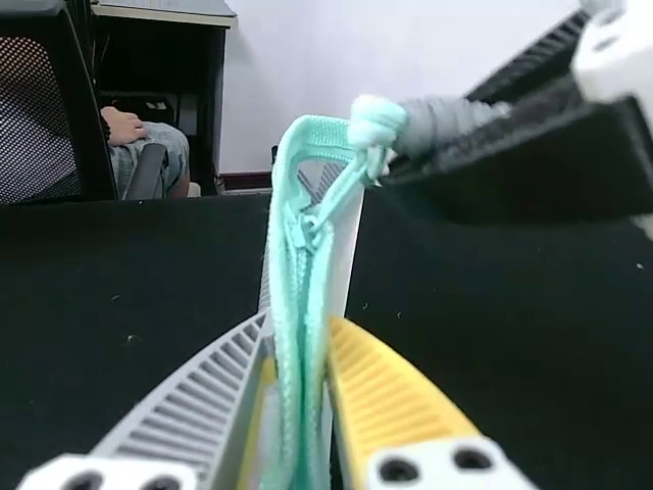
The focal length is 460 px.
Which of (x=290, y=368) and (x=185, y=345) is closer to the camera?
(x=290, y=368)

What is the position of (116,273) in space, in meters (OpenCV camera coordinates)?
(-0.171, 0.029, 0.401)

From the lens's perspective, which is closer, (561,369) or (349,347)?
(349,347)

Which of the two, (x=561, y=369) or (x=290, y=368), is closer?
(x=290, y=368)

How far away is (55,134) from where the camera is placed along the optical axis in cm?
62.1

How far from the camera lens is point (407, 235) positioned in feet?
1.65

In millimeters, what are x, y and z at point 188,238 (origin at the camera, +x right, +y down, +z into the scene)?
(-123, -1, 448)

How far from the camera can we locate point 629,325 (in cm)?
44.5

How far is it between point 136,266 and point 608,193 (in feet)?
1.28

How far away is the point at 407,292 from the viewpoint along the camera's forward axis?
1.416ft

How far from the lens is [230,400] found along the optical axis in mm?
93

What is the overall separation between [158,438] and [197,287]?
326 millimetres

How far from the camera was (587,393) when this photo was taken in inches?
14.48

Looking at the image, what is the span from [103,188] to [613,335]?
2.163 ft

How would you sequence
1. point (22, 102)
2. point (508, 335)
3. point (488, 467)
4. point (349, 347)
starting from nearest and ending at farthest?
point (488, 467) < point (349, 347) < point (508, 335) < point (22, 102)

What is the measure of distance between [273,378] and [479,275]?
1.286 feet

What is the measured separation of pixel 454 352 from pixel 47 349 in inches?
12.16

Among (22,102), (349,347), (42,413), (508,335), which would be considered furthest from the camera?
(22,102)

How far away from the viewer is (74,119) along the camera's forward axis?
59.9 centimetres

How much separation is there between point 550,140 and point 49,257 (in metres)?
0.42

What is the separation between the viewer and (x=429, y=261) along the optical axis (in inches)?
18.63

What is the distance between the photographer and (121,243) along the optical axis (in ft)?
1.41

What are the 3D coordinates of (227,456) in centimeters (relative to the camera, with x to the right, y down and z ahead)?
(-1.6, 3.9, 8.4)
